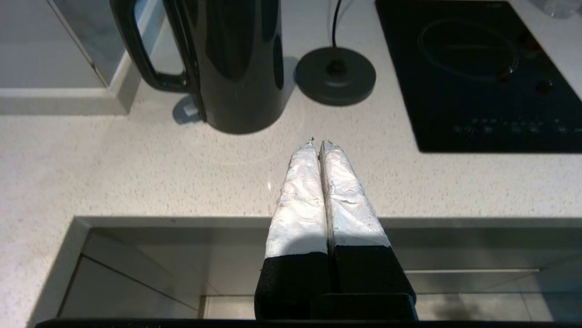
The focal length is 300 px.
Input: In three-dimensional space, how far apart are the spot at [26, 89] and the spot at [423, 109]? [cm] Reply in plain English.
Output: 63.3 centimetres
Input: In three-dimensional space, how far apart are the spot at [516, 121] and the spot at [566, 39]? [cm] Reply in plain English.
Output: 30.7 centimetres
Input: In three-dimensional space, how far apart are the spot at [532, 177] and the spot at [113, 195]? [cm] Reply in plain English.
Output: 59.1 centimetres
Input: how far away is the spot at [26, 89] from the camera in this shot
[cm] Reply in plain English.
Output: Somewhere near 45.3 centimetres.
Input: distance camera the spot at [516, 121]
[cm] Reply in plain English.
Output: That's 47.2 centimetres.
